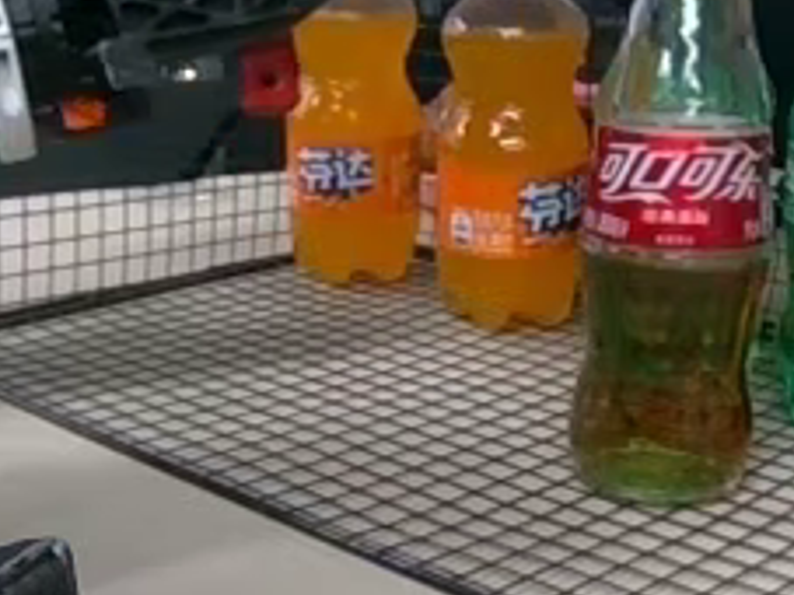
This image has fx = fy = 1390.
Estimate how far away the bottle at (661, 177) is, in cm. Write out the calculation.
Real size: about 4.6 cm
Edge pixels: (597, 173), (768, 185)
Size in the image = sqrt((768 - 597)^2 + (185 - 173)^2) = 171 px
Depth = focal length * real size / size in the image = 1390 * 4.6 / 171 = 37.4 cm
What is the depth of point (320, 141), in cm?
60.8
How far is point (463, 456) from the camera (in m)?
0.45
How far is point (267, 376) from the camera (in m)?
0.52
